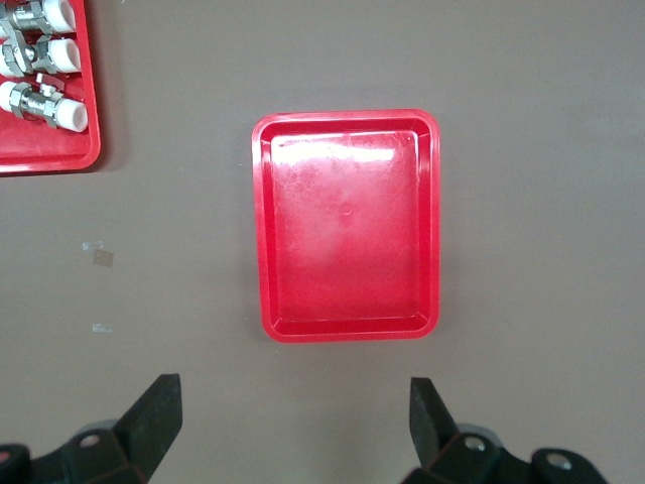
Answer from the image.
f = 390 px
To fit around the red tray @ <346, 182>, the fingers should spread 26.2 cm.
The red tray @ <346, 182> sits 57.9 cm from the camera.
